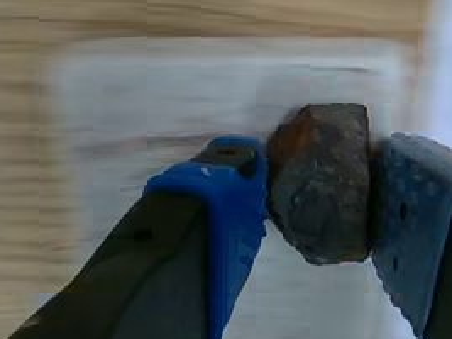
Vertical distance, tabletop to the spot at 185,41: 0 millimetres
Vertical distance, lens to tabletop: 114 millimetres
